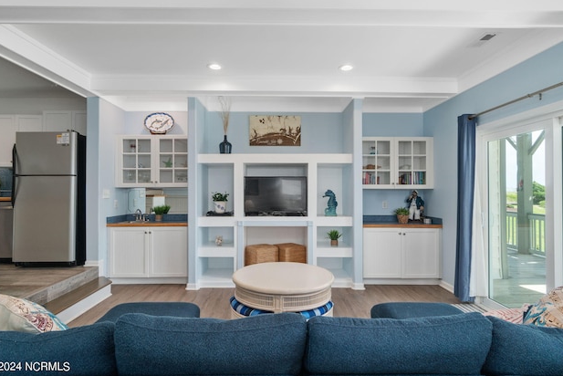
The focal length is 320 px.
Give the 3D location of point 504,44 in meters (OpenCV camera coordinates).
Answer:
(2.08, -1.35, 2.98)

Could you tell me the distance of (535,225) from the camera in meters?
2.94

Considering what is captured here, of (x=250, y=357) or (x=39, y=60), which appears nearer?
(x=250, y=357)

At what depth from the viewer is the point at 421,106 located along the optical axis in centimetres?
477

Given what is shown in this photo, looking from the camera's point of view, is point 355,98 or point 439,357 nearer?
point 439,357

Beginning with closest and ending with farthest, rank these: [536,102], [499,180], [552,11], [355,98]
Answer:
[552,11]
[536,102]
[499,180]
[355,98]

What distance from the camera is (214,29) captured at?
2.71 metres

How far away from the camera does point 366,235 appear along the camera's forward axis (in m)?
4.31

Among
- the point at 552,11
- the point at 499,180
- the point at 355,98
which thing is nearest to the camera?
the point at 552,11

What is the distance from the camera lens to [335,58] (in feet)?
10.9

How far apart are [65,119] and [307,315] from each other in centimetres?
437

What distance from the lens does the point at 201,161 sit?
164 inches

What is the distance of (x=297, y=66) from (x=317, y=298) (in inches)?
96.8

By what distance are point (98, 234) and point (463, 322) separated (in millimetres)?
4154

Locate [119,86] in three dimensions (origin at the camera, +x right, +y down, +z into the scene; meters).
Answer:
(-1.97, -1.23, 3.83)

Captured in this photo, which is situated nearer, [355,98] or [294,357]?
[294,357]

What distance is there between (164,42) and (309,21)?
1.53 m

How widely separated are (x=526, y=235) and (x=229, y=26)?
11.0ft

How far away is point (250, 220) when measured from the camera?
4.14 meters

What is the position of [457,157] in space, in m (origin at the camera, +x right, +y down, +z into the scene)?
(2.11, -0.37, 3.79)

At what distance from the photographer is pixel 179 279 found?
14.3 ft

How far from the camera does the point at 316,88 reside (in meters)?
3.88

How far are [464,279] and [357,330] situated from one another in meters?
3.02
